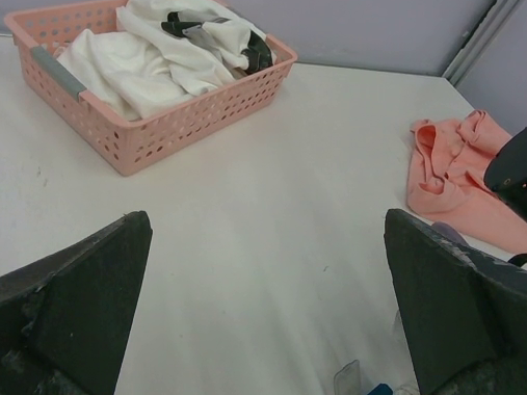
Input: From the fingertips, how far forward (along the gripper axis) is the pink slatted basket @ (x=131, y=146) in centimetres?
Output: 18.9 cm.
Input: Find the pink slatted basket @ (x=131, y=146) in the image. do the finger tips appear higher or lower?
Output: Lower.
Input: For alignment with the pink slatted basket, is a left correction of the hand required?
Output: Yep.
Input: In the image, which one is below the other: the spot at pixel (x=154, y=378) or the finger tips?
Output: The spot at pixel (x=154, y=378).
